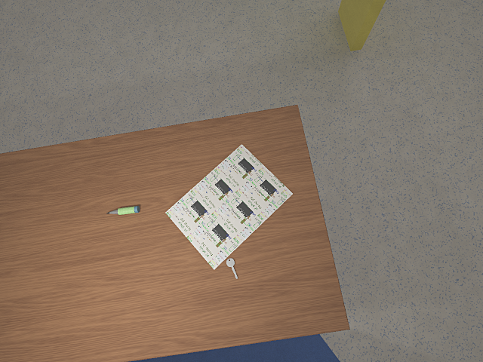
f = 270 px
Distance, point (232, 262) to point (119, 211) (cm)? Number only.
34.4
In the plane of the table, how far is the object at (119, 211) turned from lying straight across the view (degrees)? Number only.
7
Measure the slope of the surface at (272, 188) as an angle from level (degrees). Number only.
0
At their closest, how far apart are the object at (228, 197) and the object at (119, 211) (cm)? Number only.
7.4
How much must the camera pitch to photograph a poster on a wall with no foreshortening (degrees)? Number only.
74
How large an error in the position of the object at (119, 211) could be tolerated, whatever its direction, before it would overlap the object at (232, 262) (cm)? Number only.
28.2
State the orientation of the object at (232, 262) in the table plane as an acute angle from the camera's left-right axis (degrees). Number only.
67
